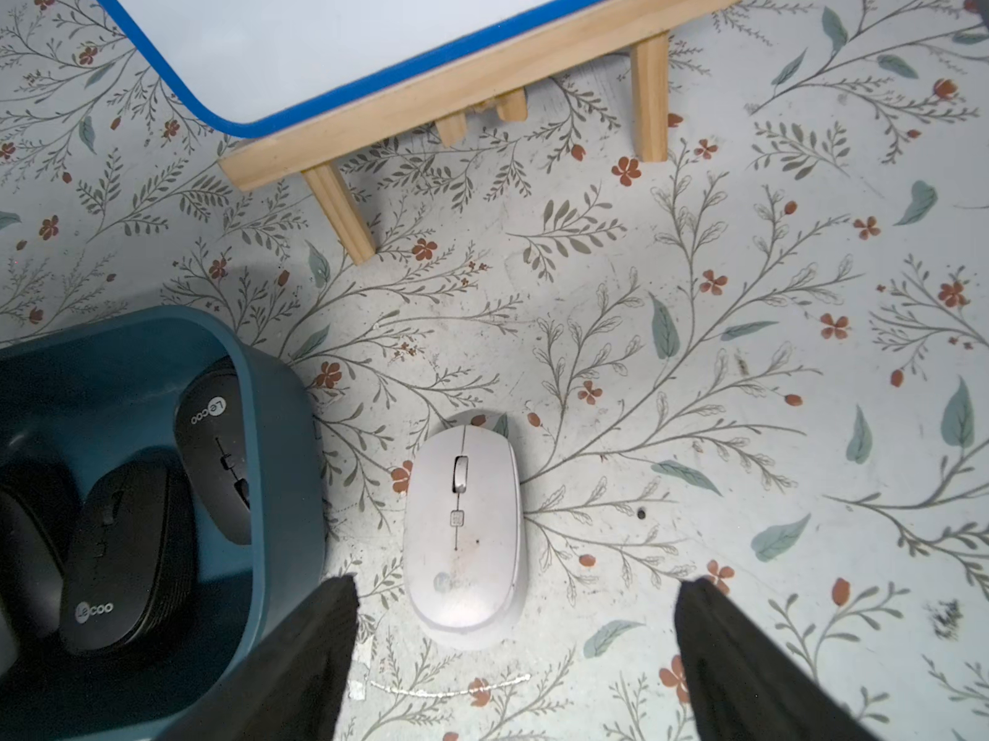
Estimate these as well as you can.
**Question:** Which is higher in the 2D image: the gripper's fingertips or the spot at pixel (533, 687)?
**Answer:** the gripper's fingertips

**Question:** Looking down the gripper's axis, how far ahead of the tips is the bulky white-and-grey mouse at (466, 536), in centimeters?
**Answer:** 7.7 cm

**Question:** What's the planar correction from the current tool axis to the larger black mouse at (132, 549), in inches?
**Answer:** left 7.9 in, down 3.5 in

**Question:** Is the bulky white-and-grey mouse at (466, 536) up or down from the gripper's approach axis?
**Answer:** down

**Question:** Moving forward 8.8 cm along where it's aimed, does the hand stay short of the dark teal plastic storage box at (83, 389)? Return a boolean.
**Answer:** true

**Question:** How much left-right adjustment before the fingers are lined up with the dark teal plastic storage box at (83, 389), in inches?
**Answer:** left 9.8 in

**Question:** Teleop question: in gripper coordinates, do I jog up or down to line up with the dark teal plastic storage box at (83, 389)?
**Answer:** down

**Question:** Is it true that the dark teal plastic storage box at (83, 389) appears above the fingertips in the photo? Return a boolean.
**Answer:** true

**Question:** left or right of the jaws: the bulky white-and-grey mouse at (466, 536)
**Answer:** left

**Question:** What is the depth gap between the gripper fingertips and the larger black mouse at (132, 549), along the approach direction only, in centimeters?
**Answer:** 8.7 cm

